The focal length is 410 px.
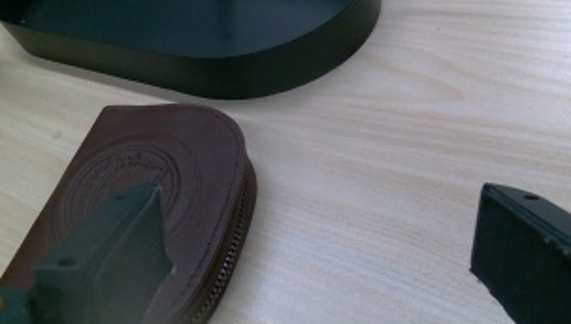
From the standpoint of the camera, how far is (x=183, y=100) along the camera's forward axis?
0.23 m

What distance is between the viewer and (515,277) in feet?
0.27

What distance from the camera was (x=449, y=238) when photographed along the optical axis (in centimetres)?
15.7

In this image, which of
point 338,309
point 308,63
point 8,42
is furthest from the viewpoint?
point 8,42

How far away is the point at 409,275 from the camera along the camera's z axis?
15.2 cm

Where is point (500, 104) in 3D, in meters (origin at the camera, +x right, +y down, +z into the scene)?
(0.099, -0.026, 0.190)

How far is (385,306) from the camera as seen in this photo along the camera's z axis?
0.15 meters

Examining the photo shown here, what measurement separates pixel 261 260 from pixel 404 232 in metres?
0.06

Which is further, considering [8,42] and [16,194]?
[8,42]

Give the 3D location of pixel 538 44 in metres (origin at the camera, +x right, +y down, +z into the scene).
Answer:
(0.126, -0.059, 0.207)

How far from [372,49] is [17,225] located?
0.21 m

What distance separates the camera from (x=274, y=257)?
6.58 inches

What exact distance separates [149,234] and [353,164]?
0.12 metres

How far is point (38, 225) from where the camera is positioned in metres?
0.17

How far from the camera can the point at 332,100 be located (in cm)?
21.2

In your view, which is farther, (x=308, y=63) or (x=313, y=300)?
(x=308, y=63)

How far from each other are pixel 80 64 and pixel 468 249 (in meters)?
0.26
